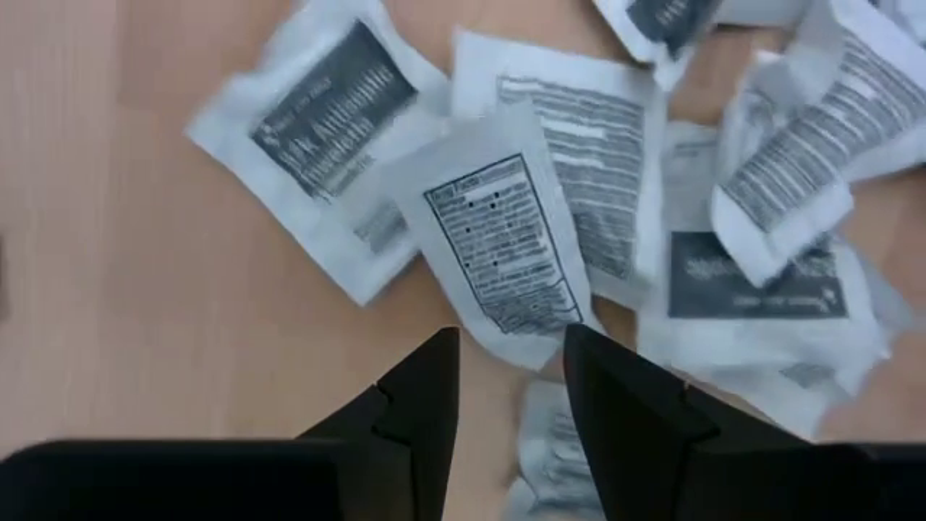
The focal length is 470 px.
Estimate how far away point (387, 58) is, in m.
0.097
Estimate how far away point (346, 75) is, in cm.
9.7
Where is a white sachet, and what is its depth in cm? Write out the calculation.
Pixel: (473, 188)
Edges: (451, 133), (563, 334)
Apparent size = √((563 - 451)² + (334 - 133)²) = 230 px
Physical size ≈ 5.1 cm
Distance from the camera = focal length · physical size / apparent size = 470 · 5.1 / 230 = 10.4 cm
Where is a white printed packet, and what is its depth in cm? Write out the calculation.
Pixel: (333, 109)
Edges: (275, 214), (426, 62)
Apparent size = √((426 - 275)² + (214 - 62)²) = 214 px
Physical size ≈ 4.6 cm
Distance from the camera = focal length · physical size / apparent size = 470 · 4.6 / 214 = 10.1 cm
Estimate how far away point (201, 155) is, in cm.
10.4
